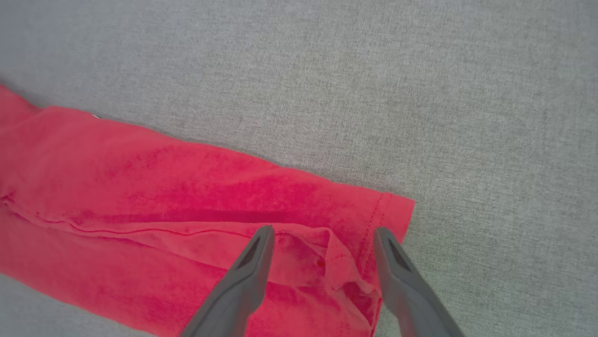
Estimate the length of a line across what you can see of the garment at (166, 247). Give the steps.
True size ≈ 12.5 cm
Endpoints: (142, 329), (198, 143)
Apparent size = sqrt((198 - 142)^2 + (329 - 143)^2) = 194 px
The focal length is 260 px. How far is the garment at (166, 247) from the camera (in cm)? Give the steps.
Depth = focal length * true size / apparent size = 260 * 12.5 / 194 = 16.8 cm
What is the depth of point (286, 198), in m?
0.151
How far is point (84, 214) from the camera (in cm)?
17.6
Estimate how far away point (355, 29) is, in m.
0.173
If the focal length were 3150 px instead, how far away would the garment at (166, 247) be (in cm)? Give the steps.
Depth = focal length * true size / apparent size = 3150 * 12.5 / 194 = 203.0 cm
